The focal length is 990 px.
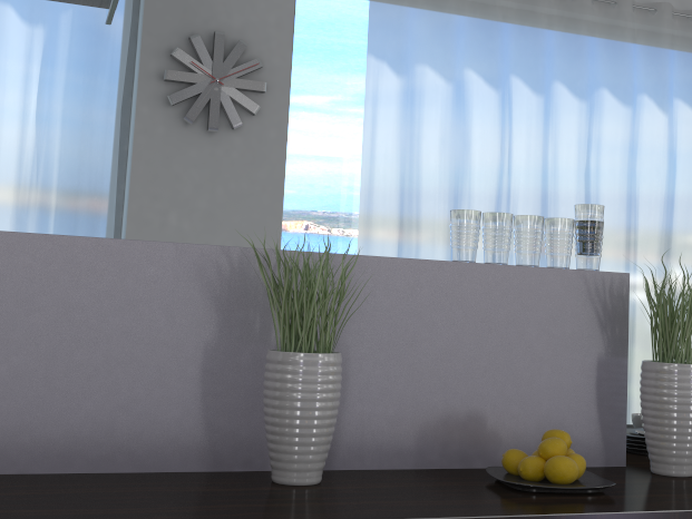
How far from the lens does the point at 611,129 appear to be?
18.7 ft

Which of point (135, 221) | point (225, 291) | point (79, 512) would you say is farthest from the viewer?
point (135, 221)

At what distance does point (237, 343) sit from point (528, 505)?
0.66 metres

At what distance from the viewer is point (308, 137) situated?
17.6 feet

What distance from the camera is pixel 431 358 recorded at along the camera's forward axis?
2.15 metres

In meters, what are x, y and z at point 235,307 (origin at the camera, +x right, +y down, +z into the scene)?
(-0.22, 0.10, 2.02)

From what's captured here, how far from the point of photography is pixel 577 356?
226 centimetres

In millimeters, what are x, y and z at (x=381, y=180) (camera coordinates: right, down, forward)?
(191, -420, 5265)

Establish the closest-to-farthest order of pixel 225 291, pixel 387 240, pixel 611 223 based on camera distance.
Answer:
pixel 225 291 < pixel 387 240 < pixel 611 223

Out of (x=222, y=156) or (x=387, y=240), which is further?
(x=387, y=240)

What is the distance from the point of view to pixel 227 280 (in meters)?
2.02

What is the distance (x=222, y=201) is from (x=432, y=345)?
2929 mm

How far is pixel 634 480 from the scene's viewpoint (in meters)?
2.09

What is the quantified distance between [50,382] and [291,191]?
347cm

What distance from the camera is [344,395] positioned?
2.09m

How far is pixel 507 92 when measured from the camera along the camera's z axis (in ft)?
18.1

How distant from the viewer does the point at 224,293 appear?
79.5 inches

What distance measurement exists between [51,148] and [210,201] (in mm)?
783

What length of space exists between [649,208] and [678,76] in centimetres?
87

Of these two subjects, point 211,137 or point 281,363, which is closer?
point 281,363

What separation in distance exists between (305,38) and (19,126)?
62.2 inches

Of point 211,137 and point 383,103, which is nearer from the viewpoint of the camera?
point 211,137

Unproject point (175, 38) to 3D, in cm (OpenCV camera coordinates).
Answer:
(-84, -109, 488)
